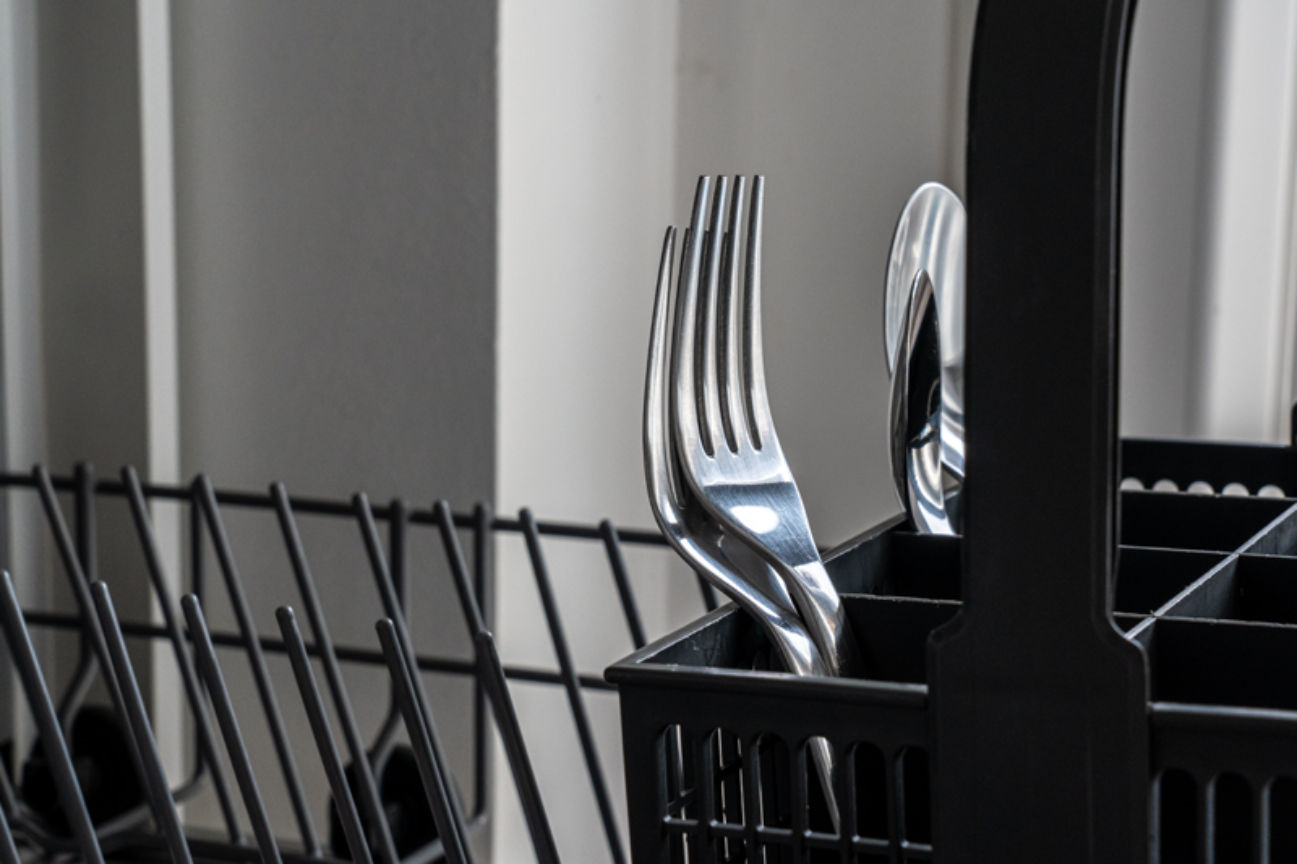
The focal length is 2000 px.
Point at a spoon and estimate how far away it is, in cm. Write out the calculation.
Position in the image: (945, 271)
Opposite edges: (923, 187), (955, 479)
Apparent size = sqrt((955 - 923)^2 + (479 - 187)^2) = 294 px
Actual size: about 6.5 cm
Distance = focal length * actual size / apparent size = 2000 * 6.5 / 294 = 44.2 cm
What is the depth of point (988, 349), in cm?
26.4
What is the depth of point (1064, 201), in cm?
26.0
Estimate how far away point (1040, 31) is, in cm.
26.1
